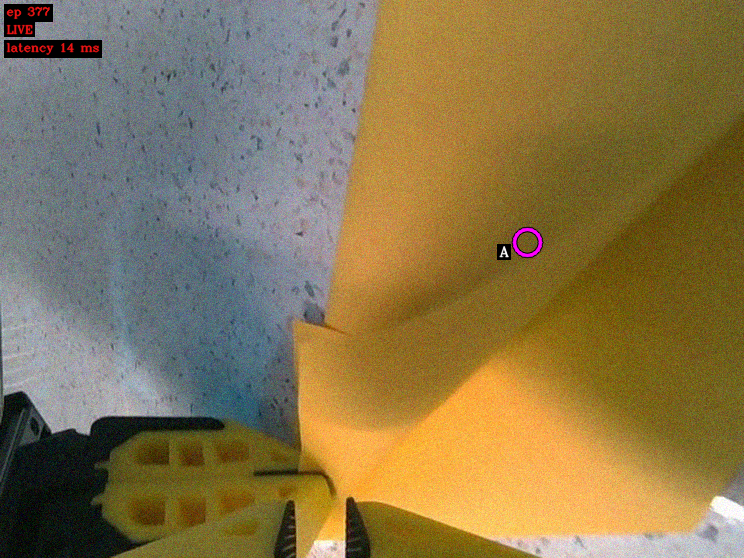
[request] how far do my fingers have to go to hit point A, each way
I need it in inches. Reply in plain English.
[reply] To touch point A, the robot must shift its gripper 1.6 inches to the right, 1.6 inches up and 1.3 inches forward.
